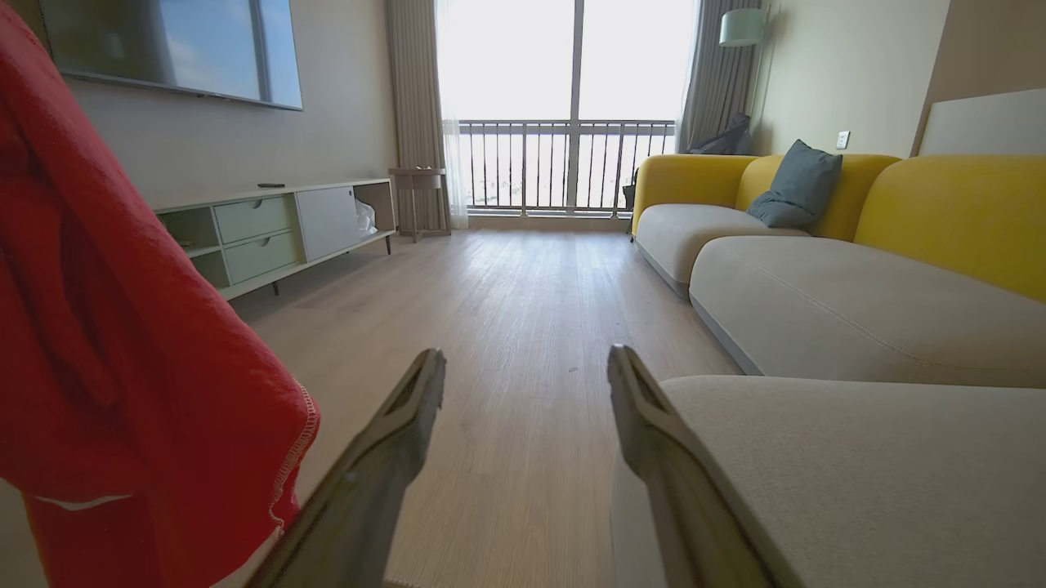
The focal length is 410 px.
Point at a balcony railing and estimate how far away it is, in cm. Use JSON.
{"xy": [546, 166], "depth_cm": 373.2}
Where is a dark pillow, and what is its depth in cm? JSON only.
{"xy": [789, 207], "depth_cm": 165.4}
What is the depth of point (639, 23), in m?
3.338
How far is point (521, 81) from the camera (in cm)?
355.4
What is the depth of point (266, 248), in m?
1.607
